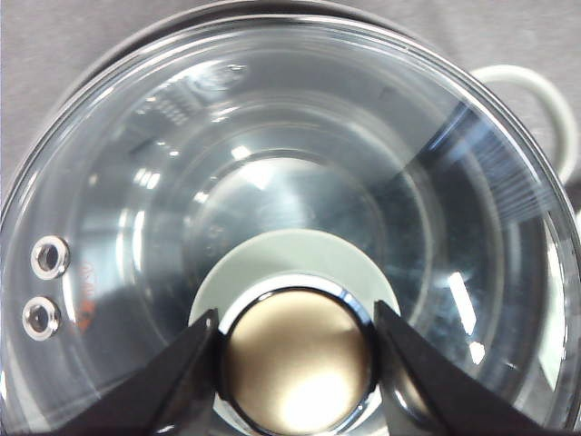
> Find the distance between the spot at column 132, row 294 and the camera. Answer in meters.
0.254 meters
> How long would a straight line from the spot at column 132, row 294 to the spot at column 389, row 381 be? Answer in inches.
7.7 inches
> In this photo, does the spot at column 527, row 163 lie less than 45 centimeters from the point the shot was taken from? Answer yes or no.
yes
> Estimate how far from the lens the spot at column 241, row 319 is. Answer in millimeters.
112 millimeters
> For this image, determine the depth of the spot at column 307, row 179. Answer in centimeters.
29.2 centimeters
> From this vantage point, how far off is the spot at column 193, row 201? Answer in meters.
0.276 meters
